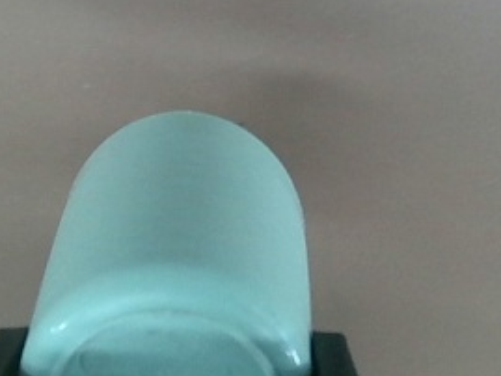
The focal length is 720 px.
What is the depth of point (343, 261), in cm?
44.0
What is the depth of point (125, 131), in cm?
21.0
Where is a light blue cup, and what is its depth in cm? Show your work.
Location: (166, 354)
Edges: (31, 320), (310, 325)
Size in pixels = √((310 − 31)² + (325 − 320)²) = 279 px
Real size ≈ 5.5 cm
Distance = focal length × real size / size in pixels = 720 × 5.5 / 279 = 14.2 cm
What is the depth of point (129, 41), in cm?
40.9
